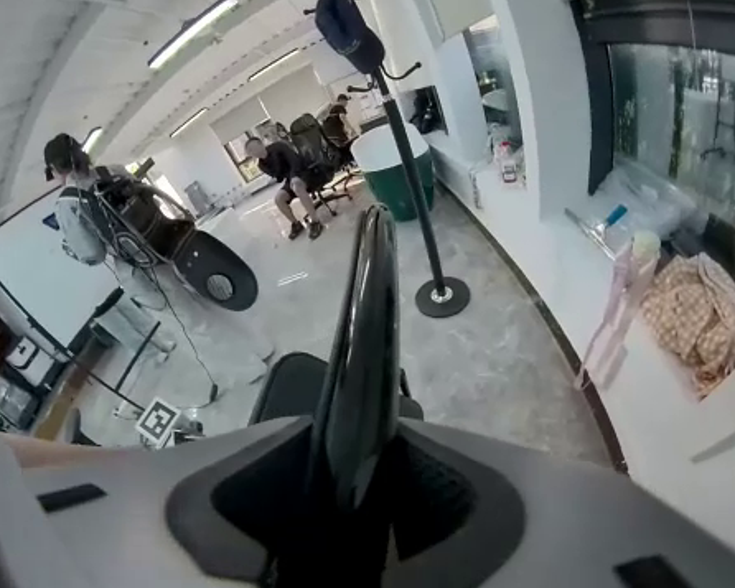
1. farther from camera: pixel (x=514, y=292) than pixel (x=411, y=292)? (yes/no)
no
2. Please tell me the depth of pixel (x=386, y=107) as seen from the camera. (in m) A rough figure will do. Tell me briefly.
Approximately 0.7 m.
3. Which would the camera see as farther away: pixel (x=366, y=142) or pixel (x=407, y=277)? Answer in a sentence.
That would be pixel (x=366, y=142).
4. Range to pixel (x=488, y=213)? (in m) A rough figure will do. Answer in a sentence.
The camera is 1.4 m from pixel (x=488, y=213).
